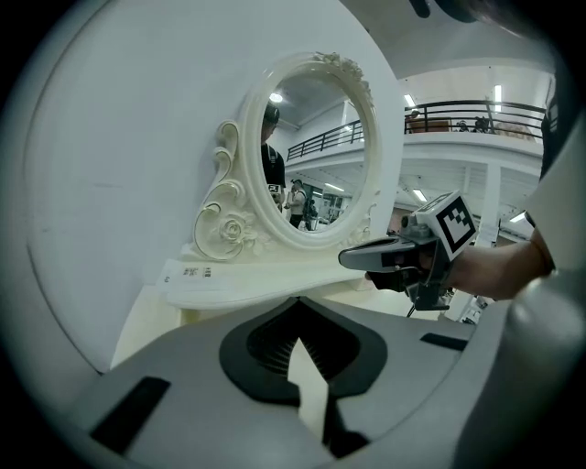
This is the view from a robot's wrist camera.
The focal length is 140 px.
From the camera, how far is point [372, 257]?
16.4 centimeters
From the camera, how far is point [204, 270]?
26.3 centimeters
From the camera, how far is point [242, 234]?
31.0 centimeters
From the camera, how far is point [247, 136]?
25.4 centimeters
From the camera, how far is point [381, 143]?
46.4 centimeters
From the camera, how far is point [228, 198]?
28.5 centimeters
